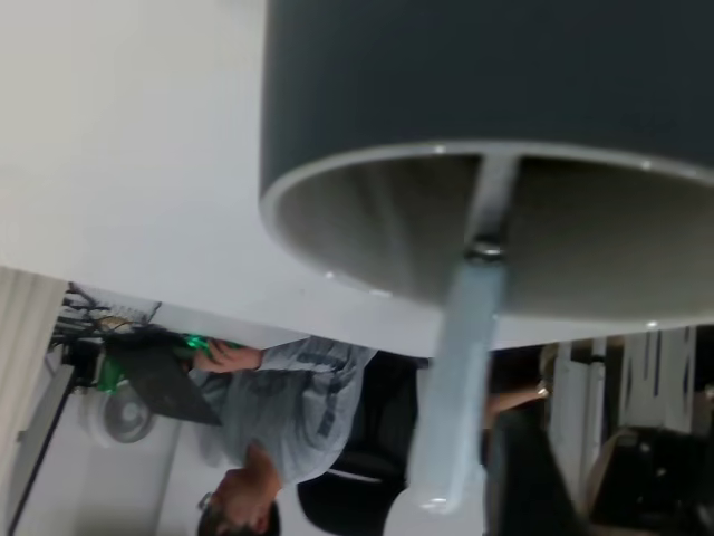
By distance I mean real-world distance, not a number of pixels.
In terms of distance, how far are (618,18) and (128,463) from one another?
3429 mm

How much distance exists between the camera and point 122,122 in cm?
30.3

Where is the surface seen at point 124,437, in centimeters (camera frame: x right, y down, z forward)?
(-100.4, 72.0, 301.9)

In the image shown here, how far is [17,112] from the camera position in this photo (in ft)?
1.014

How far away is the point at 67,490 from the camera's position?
10.098ft

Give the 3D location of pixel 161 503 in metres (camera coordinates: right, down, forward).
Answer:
(-0.902, 1.084, 3.240)

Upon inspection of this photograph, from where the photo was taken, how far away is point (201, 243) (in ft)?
1.564

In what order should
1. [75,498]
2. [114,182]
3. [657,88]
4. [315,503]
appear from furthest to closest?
[75,498]
[315,503]
[114,182]
[657,88]

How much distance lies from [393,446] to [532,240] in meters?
2.456

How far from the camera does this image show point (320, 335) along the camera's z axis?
0.774 m

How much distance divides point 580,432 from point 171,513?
219.1 cm

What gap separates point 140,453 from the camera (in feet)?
10.598

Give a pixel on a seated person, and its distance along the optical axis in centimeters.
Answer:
(279, 413), 193.9 centimeters

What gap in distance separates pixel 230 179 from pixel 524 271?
227 millimetres

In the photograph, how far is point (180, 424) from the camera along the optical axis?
3.322m

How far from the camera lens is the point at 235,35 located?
224 millimetres

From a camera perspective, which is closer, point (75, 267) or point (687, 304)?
point (687, 304)

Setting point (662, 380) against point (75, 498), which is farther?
point (75, 498)

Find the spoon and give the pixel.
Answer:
[460,367]
